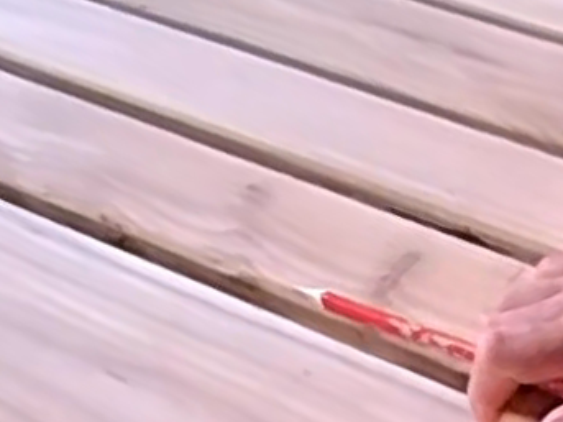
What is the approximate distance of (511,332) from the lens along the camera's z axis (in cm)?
45.1

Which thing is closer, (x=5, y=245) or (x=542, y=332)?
(x=542, y=332)

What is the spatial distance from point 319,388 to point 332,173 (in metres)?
0.183

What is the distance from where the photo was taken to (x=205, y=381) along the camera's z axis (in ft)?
1.765

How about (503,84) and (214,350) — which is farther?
(503,84)

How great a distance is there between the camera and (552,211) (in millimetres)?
649

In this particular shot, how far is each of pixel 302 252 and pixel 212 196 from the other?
0.223 ft

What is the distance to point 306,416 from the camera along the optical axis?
52.1 cm

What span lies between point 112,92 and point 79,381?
0.258 m

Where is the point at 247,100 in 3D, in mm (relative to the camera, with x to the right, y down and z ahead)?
(-21, -68, 735)

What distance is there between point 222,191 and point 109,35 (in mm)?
196

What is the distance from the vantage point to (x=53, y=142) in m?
0.695

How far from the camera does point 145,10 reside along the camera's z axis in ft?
2.741

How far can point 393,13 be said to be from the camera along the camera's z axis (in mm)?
834

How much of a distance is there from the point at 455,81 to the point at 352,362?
284mm

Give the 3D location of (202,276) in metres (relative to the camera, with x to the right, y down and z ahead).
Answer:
(-0.040, 0.033, 0.603)

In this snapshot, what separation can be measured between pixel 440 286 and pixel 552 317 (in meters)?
0.143

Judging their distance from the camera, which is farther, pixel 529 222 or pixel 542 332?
pixel 529 222

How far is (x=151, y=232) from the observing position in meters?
0.636

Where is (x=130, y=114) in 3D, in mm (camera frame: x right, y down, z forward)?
(-90, -58, 724)

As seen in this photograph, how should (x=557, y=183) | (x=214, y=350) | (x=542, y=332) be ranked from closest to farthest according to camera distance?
(x=542, y=332)
(x=214, y=350)
(x=557, y=183)

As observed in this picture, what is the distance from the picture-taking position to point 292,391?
0.533m

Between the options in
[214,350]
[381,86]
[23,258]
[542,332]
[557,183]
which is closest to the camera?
[542,332]
